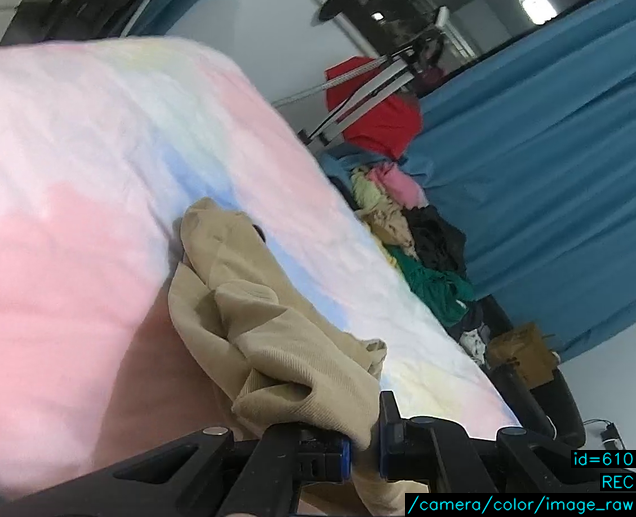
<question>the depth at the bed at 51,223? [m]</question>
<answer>0.30 meters</answer>
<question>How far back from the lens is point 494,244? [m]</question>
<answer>1.94 meters</answer>
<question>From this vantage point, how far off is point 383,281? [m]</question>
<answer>0.82 meters</answer>
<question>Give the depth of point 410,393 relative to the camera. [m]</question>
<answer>0.66 meters</answer>
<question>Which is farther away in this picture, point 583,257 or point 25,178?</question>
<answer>point 583,257</answer>
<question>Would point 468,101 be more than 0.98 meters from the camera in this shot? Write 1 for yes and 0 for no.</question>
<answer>1</answer>
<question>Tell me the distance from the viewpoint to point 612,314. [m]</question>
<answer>1.93 meters</answer>
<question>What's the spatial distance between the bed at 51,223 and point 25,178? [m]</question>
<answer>0.05 meters</answer>
